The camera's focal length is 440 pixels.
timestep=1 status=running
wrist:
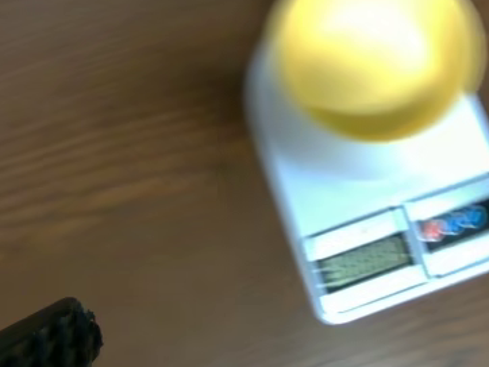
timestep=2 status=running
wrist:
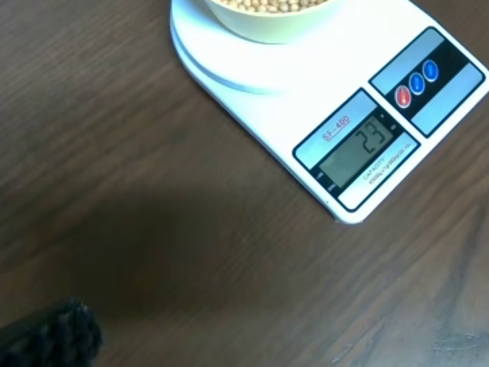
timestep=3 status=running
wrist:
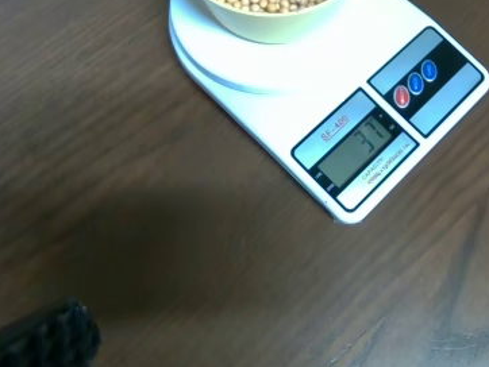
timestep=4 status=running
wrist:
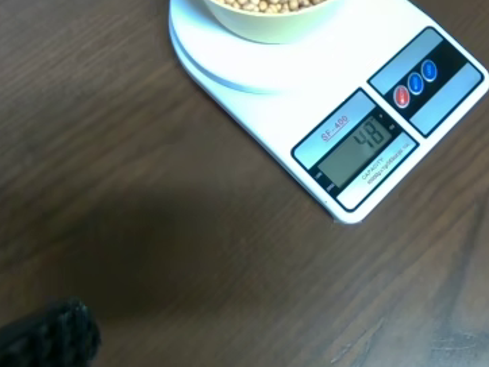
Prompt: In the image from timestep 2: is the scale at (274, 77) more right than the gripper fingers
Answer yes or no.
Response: No

